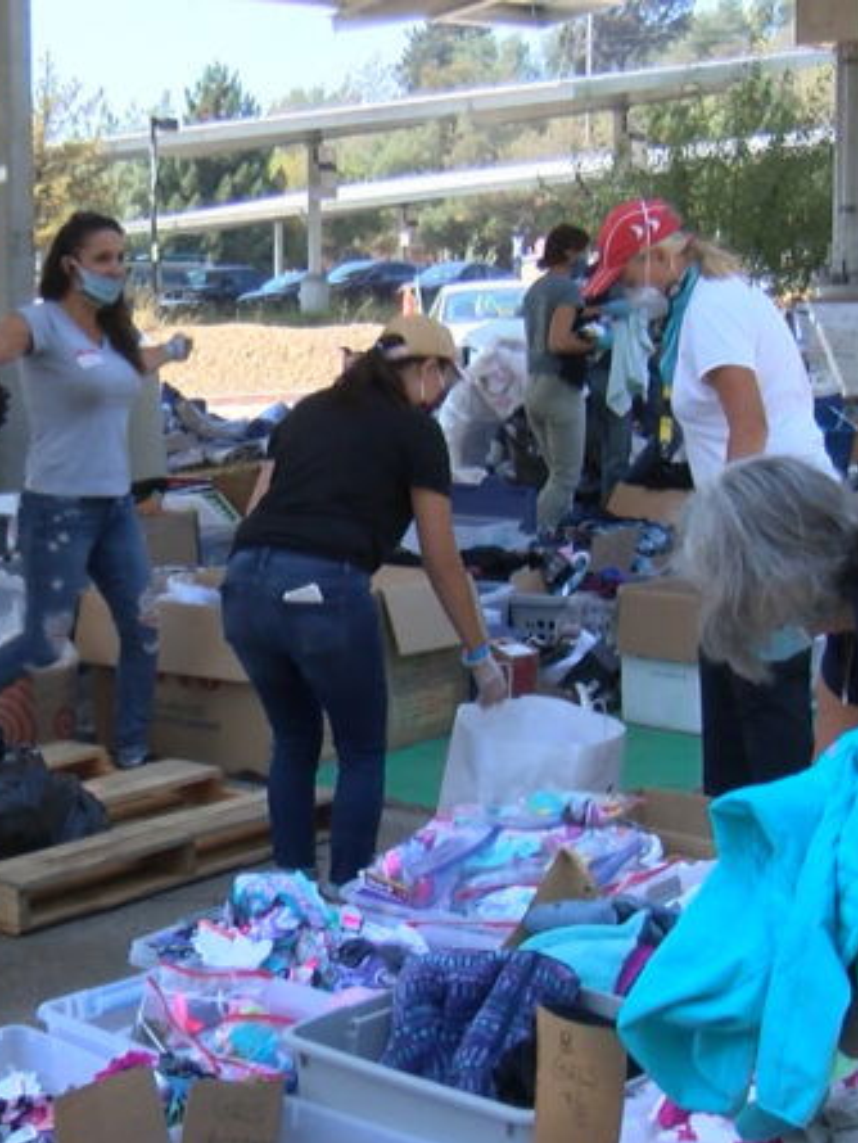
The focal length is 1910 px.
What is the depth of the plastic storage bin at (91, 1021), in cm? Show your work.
Edges: (35, 1018), (147, 988)
Real span ≈ 22.7 cm
Span in the image = √((147 - 35)² + (1018 - 988)²) = 116 px
Depth = focal length × real span / span in the image = 1910 × 22.7 / 116 = 373.8 cm
